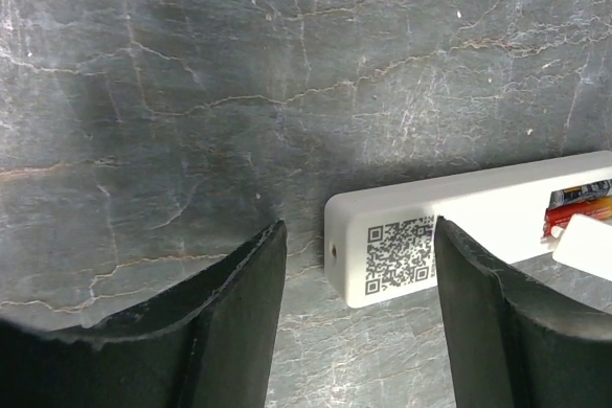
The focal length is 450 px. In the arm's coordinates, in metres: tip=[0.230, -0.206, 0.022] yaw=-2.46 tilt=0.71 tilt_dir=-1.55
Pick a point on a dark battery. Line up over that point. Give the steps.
Dark battery: pixel (601, 189)
Spot straight below the gripper: (359, 234)
Gap right in the image: about 0.115 m
Gap up in the image: about -0.003 m
Image right, in the arm's axes = (cos(yaw), sin(yaw)) = (cos(-2.46), sin(-2.46)) = (-0.777, -0.630)
Image up, in the arm's axes = (-sin(yaw), cos(yaw)) = (0.630, -0.777)
Move = gap right * image right + gap up * image up = 0.115 * (-0.777, -0.630) + (-0.003) * (0.630, -0.777) = (-0.091, -0.070) m
Target = tip + move = (0.230, -0.206) + (-0.091, -0.070) = (0.139, -0.276) m
Length of the move = sqrt((-0.091)^2 + (-0.070)^2) = 0.115 m
Lined up to begin with (within 0.02 m)? 0.115 >= 0.02, so no
